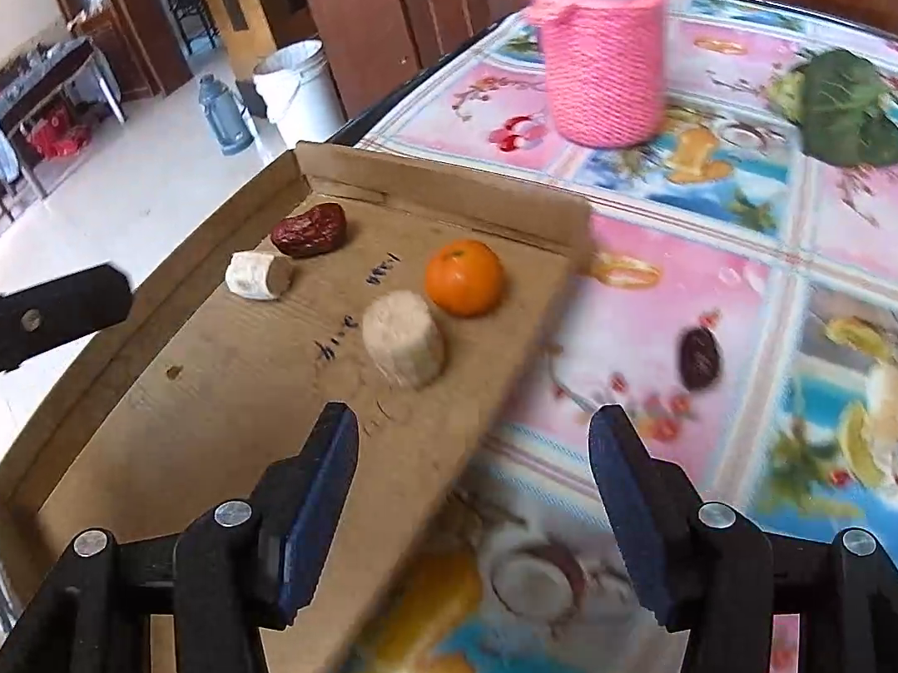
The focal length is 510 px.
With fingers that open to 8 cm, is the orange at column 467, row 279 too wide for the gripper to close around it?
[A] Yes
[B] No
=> [B] No
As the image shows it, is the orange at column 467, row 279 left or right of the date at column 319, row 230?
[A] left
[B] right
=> [B] right
